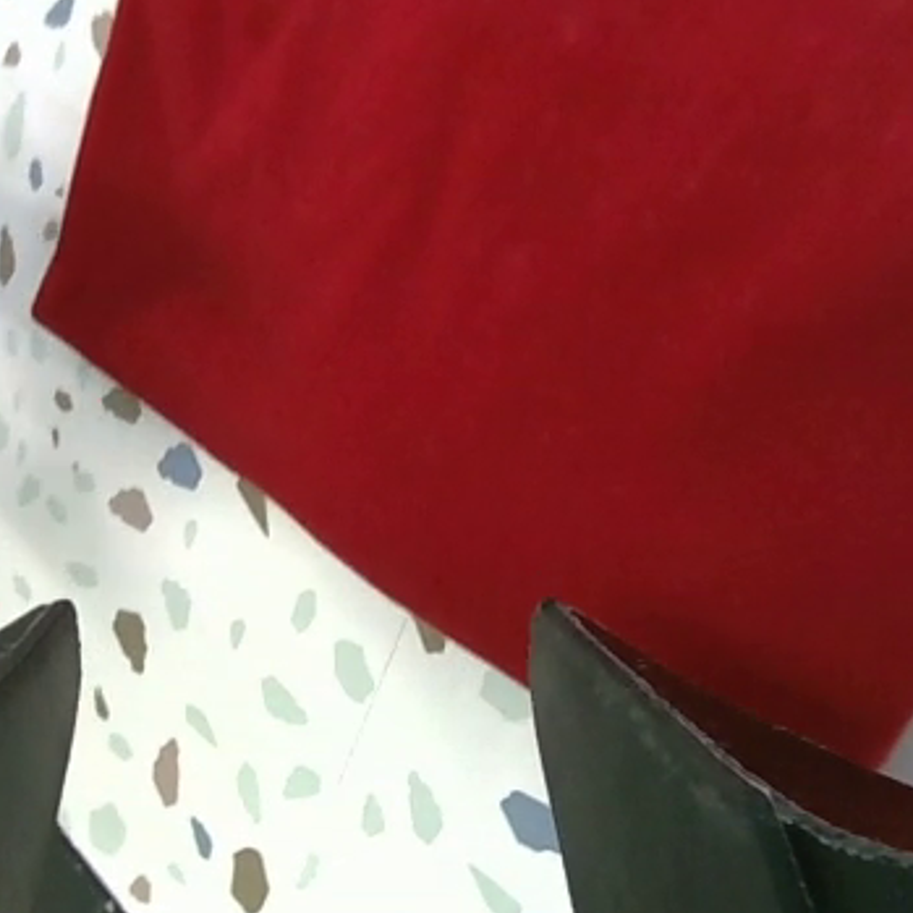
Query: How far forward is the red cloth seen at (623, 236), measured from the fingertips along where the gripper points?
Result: 7 cm.
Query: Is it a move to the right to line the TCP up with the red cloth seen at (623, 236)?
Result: Yes.
